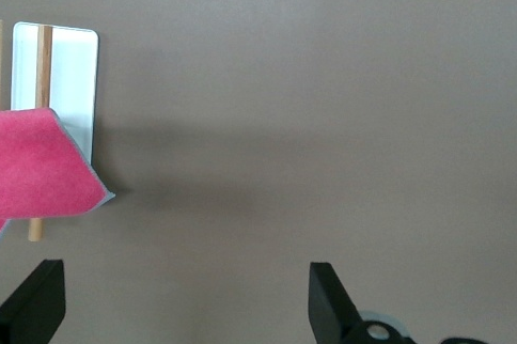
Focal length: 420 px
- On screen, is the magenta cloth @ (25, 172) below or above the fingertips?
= above
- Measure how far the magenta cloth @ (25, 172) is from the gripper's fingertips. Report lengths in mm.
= 325
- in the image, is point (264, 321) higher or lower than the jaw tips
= lower
